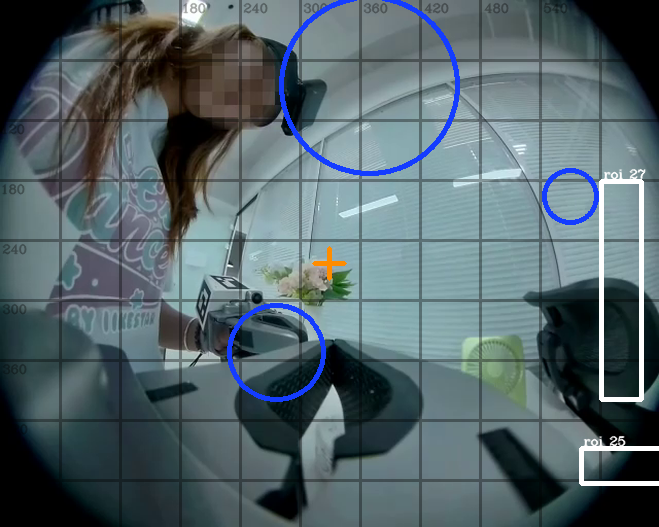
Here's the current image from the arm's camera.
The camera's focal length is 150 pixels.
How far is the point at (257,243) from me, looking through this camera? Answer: 144.8 cm
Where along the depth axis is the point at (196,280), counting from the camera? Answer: 179.0 cm
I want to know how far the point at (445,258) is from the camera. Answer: 46.9 cm
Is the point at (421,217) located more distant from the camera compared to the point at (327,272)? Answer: Yep
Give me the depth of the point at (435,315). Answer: 45.3 cm
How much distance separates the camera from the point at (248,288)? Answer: 24.5 cm
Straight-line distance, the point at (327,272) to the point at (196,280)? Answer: 240.3 cm
